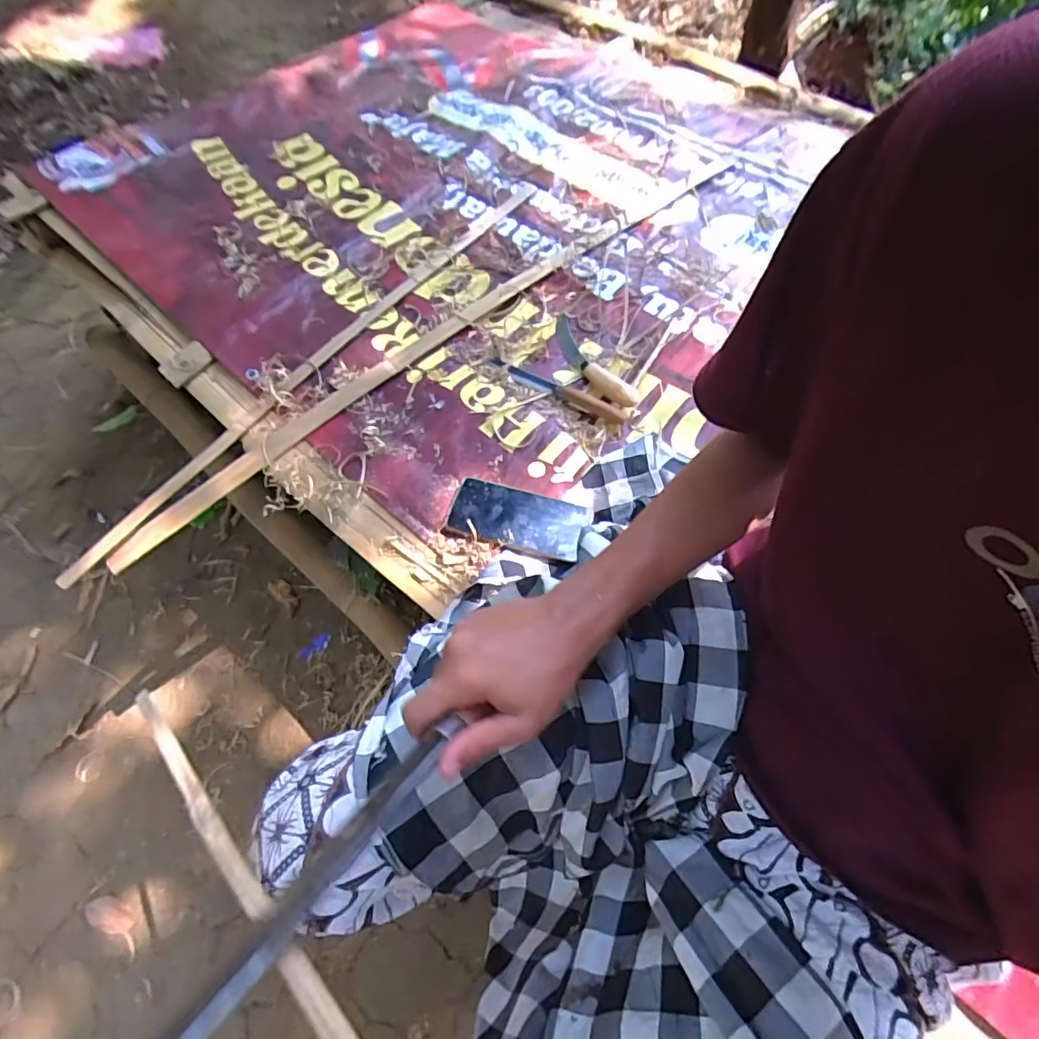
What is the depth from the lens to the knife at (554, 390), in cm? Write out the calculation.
Edges: (492, 363), (630, 417)
Actual span across the view ≈ 20.5 cm
Span in pixels = √((630 - 492)² + (417 - 363)²) = 148 px
Focal length ≈ 550 px
Distance from the camera = focal length · actual span / span in pixels = 550 · 20.5 / 148 = 76.2 cm
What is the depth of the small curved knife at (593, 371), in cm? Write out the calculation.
Edges: (556, 323), (636, 406)
Actual span across the view ≈ 16.1 cm
Span in pixels = √((636 - 556)² + (406 - 323)²) = 115 px
Distance from the camera = focal length · actual span / span in pixels = 550 · 16.1 / 115 = 77.0 cm
